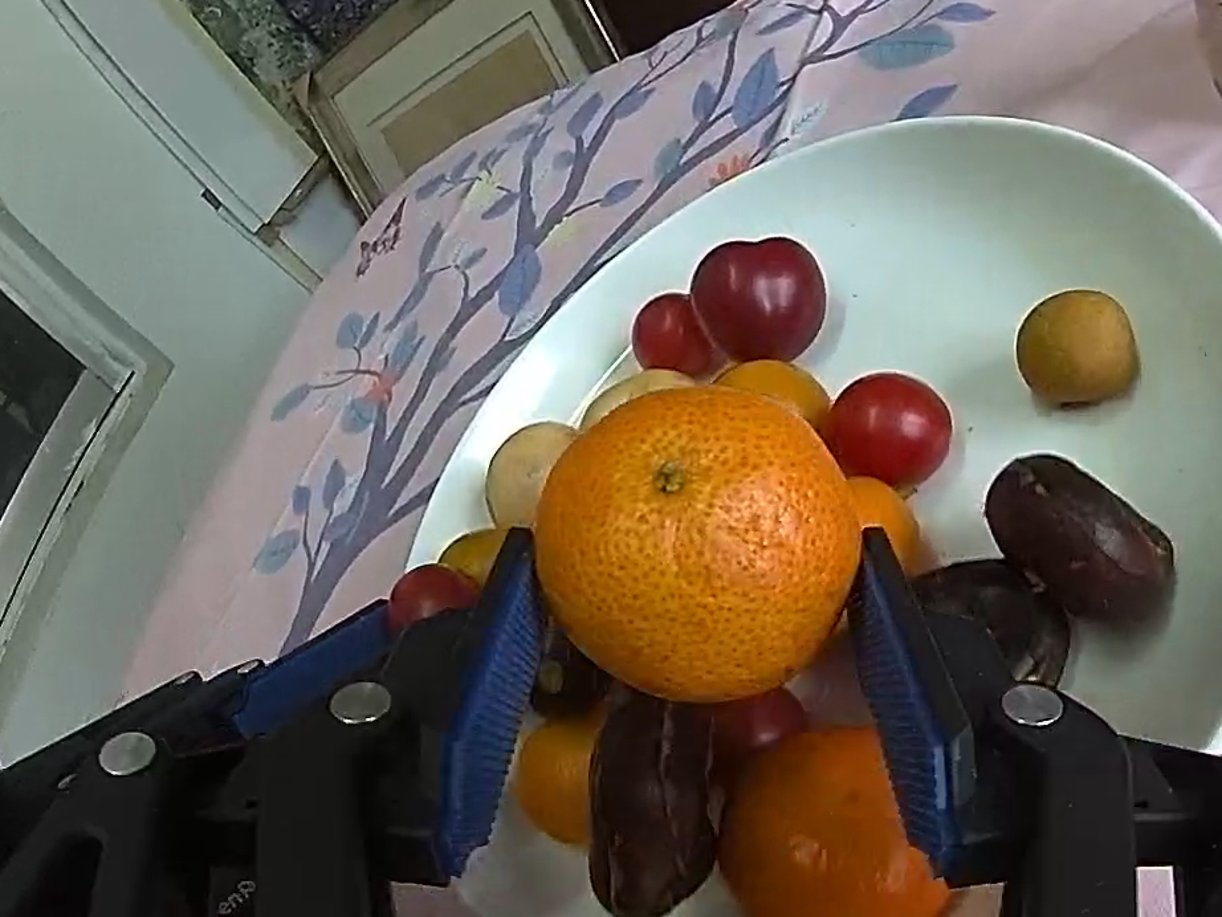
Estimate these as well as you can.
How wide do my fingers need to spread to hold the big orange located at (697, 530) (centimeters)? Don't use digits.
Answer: five centimetres
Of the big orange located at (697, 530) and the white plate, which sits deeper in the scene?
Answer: the white plate
